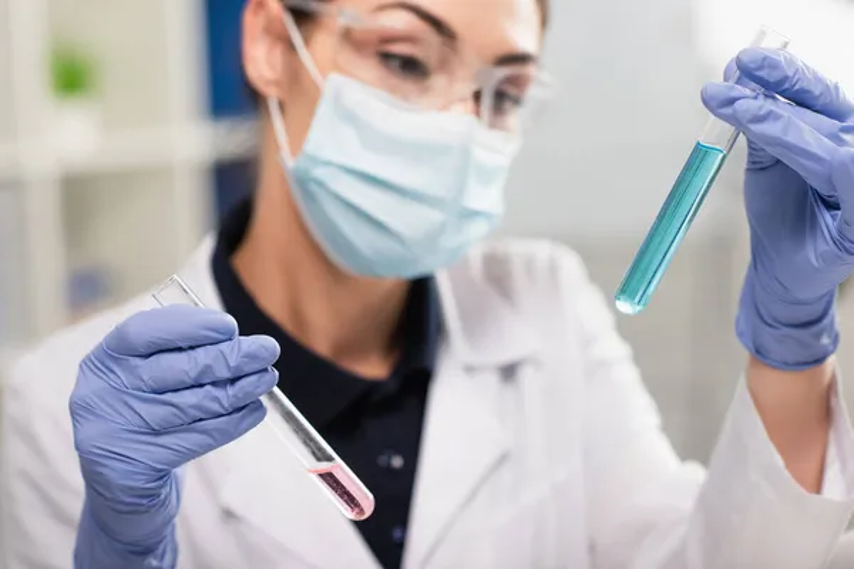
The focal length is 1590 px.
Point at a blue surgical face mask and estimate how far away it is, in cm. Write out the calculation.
Pixel: (393, 178)
Edges: (273, 127), (498, 221)
Size in the image = sqrt((498 - 273)**2 + (221 - 127)**2) = 244 px
Real size ~ 14.1 cm
Depth = focal length * real size / size in the image = 1590 * 14.1 / 244 = 91.9 cm
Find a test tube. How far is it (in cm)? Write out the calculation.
Pixel: (683, 204)
Edges: (624, 312), (775, 33)
Size in the image = sqrt((775 - 624)**2 + (312 - 33)**2) = 317 px
Real size ~ 14.8 cm
Depth = focal length * real size / size in the image = 1590 * 14.8 / 317 = 74.2 cm
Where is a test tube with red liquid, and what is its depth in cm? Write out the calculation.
Pixel: (295, 430)
Edges: (167, 282), (369, 515)
Size in the image = sqrt((369 - 167)**2 + (515 - 282)**2) = 308 px
Real size ~ 14.6 cm
Depth = focal length * real size / size in the image = 1590 * 14.6 / 308 = 75.4 cm
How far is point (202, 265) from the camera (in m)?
0.943
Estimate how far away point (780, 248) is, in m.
0.775
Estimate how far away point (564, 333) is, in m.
0.992
